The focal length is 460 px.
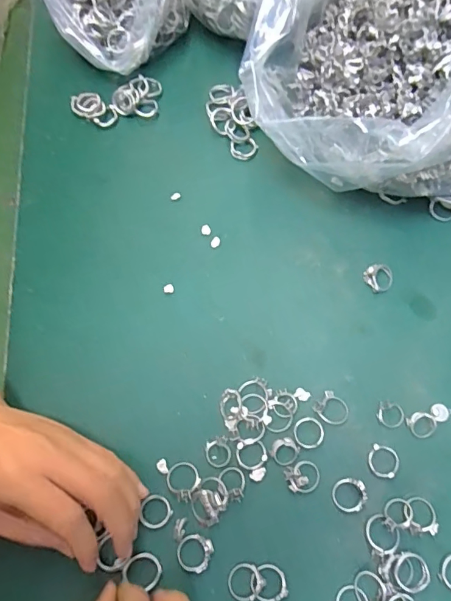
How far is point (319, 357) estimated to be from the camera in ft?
1.098

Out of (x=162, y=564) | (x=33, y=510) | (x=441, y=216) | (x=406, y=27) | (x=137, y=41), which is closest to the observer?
(x=33, y=510)

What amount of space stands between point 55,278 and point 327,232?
21.8cm

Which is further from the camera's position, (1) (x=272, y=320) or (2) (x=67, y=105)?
(2) (x=67, y=105)

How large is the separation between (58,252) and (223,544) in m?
0.248

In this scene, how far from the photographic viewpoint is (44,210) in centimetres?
38.7

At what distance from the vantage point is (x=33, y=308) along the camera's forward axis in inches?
14.10

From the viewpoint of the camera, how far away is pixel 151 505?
29.8 cm

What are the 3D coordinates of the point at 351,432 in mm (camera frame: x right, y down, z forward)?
(89, 93, 312)

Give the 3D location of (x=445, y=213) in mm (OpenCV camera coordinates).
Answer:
(184, -72, 377)

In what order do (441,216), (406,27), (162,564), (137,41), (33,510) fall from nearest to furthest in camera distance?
(33,510), (162,564), (406,27), (441,216), (137,41)

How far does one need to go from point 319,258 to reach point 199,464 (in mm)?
182

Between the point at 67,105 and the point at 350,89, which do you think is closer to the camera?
the point at 350,89

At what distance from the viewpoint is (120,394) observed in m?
0.331

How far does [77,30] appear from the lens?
1.344ft

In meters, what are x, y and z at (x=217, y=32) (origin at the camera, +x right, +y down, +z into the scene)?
(-0.005, -0.243, 0.442)

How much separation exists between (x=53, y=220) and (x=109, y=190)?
0.051m

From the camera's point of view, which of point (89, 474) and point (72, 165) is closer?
point (89, 474)

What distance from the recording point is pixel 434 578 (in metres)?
0.273

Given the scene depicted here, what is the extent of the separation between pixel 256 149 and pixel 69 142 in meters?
0.161

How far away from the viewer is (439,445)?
0.306 meters

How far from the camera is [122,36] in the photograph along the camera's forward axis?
0.419 m

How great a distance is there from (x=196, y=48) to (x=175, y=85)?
0.168 ft
